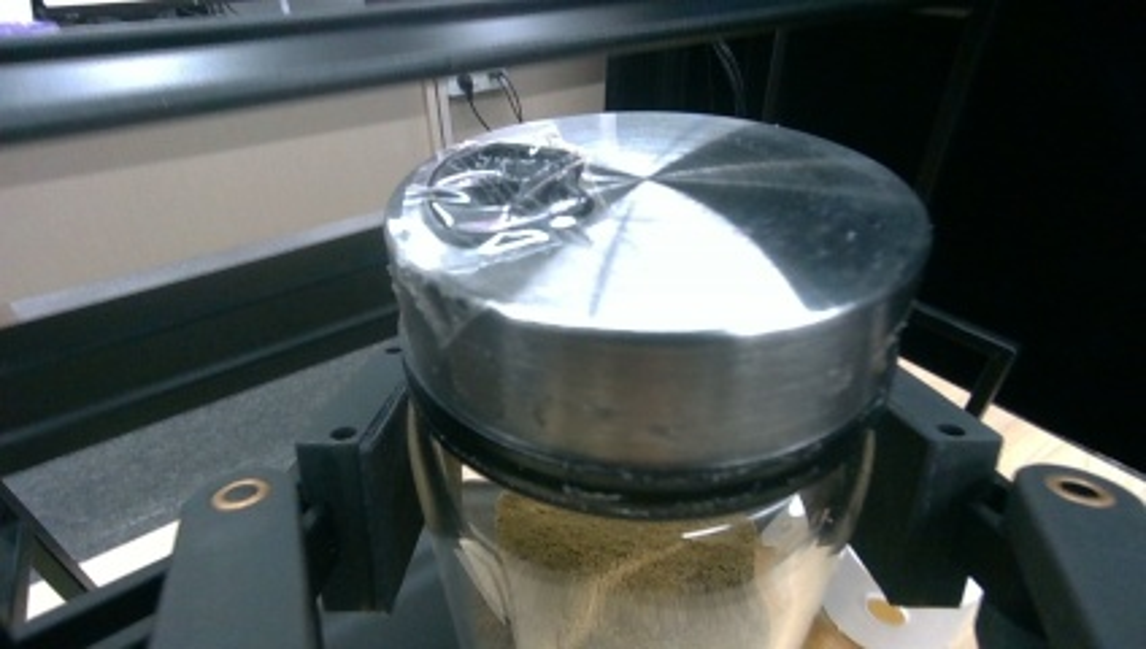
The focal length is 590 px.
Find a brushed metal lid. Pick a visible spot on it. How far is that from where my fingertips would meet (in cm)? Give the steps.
Where the fingertips would meet: at (621, 363), depth ≈ 11.4 cm
Brushed metal lid: at (658, 263), depth ≈ 5.8 cm
Forward = object depth - fingertip depth = 5.8 - 11.4 = -5.6 cm
Right of the fingertips ≈ -0.1 cm
Down from the fingertips ≈ -1.4 cm
Total distance = √(forward² + right² + down²) = √((-5.6)² + (-0.1)² + (-1.4)²) = 5.8 cm
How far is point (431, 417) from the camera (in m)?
0.067
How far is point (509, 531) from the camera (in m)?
0.066
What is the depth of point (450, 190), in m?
0.071
